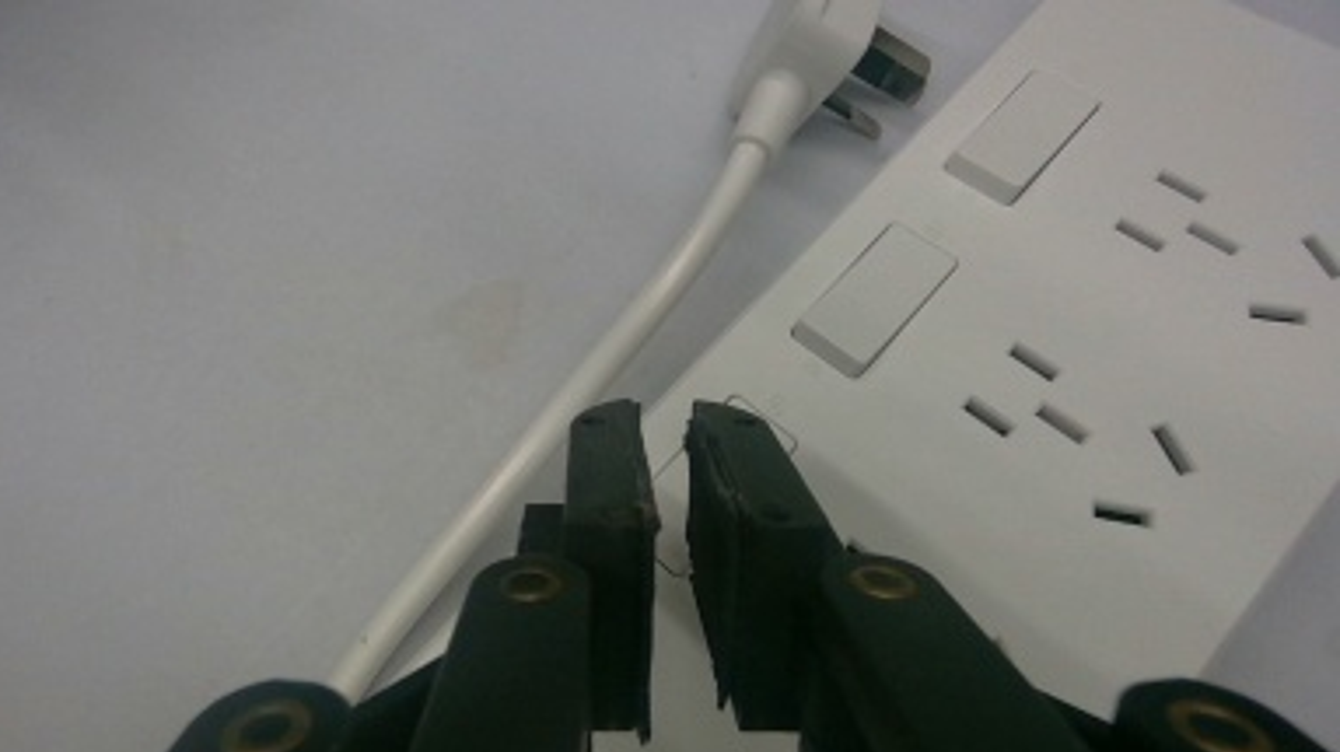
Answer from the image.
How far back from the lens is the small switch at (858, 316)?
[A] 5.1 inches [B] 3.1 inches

[A]

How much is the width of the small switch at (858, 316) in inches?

0.5 inches.

